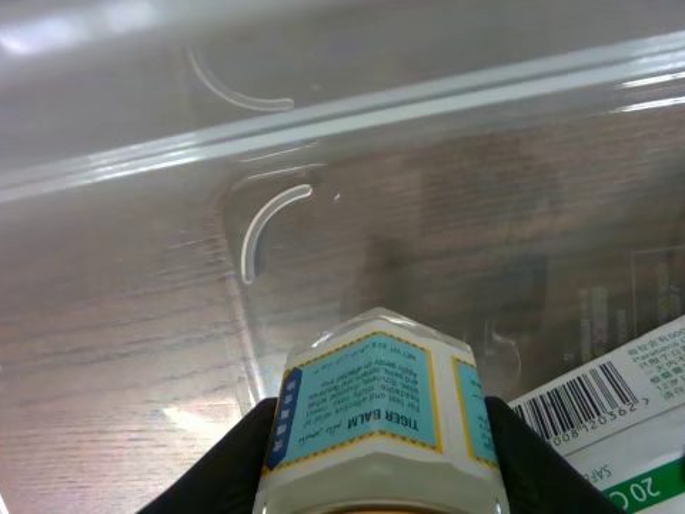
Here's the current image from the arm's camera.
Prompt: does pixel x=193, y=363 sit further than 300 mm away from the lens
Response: no

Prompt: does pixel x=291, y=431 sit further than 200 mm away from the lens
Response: no

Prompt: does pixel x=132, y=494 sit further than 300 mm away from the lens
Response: no

